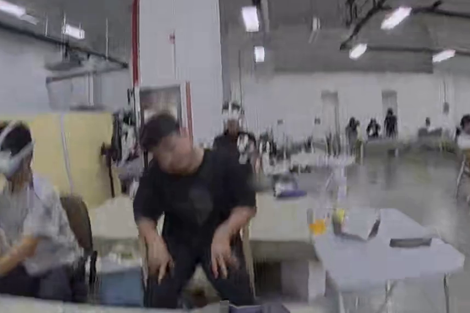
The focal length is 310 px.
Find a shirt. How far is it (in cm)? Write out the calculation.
Location: (196, 200)
Edges: (134, 212), (252, 189)
Apparent size = √((252 − 134)² + (212 − 189)²) = 120 px
Physical size ≈ 57.7 cm
Distance = focal length × physical size / apparent size = 310 × 57.7 / 120 = 149.1 cm
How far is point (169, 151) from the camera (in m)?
1.268
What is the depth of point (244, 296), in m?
1.301
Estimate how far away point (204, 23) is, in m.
3.844
